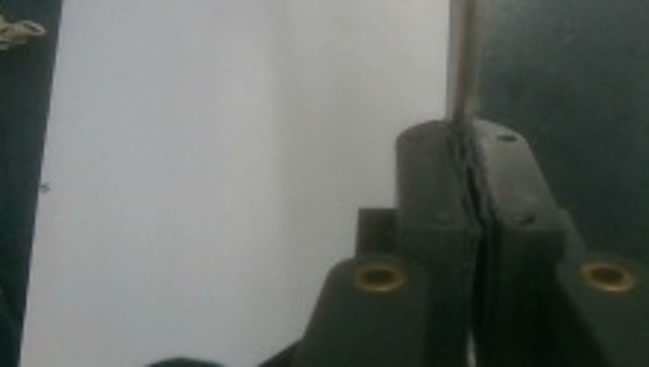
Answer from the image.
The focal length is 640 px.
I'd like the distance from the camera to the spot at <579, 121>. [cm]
12.5 cm
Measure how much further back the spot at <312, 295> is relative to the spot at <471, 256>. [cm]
12.1 cm
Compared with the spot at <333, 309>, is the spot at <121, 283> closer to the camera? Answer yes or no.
no
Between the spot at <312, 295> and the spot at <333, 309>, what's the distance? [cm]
13.4 cm
